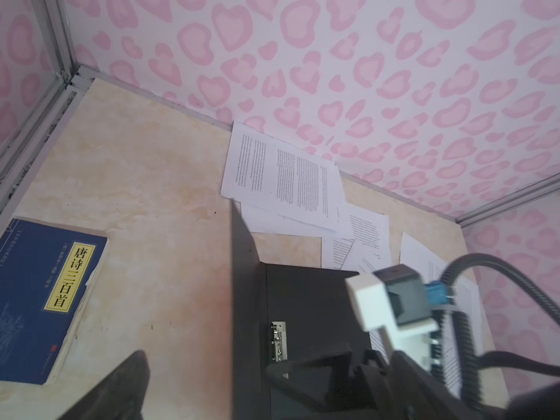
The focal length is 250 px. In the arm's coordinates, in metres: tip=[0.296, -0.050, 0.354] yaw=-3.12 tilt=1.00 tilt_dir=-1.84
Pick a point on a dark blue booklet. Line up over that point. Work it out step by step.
Dark blue booklet: pixel (6, 336)
Where the gripper would land: (170, 363)
Offset right in the picture ≈ -0.196 m
Offset up in the picture ≈ 0.030 m
Picture right, in the arm's axes = (cos(yaw), sin(yaw)) = (cos(-3.12), sin(-3.12)) = (-1.000, -0.022)
Picture up, in the arm's axes = (-sin(yaw), cos(yaw)) = (0.022, -1.000)
Move = offset right × picture right + offset up × picture up = -0.196 × (-1.000, -0.022) + 0.030 × (0.022, -1.000) = (0.197, -0.026) m
Target = tip + move = (0.296, -0.050) + (0.197, -0.026) = (0.493, -0.076) m
Distance to move = √(0.197² + (-0.026)²) = 0.199 m
Lined up already (within 0.02 m)? 0.199 ≥ 0.02, so no
